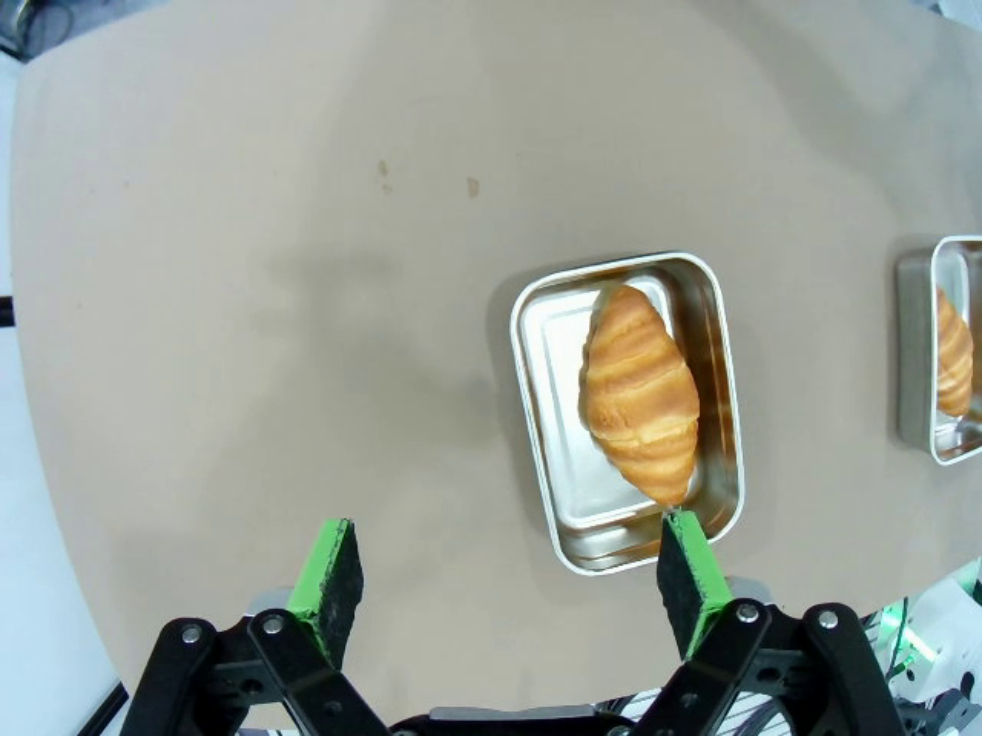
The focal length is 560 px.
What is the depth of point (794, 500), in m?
0.388
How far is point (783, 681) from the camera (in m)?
0.087
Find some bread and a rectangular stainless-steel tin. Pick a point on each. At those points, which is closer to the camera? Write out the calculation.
Bread: at (642, 399), depth ≈ 32.0 cm
Rectangular stainless-steel tin: at (605, 525), depth ≈ 37.7 cm
Depths: 32.0 < 37.7
Closer: bread
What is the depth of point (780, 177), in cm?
35.2
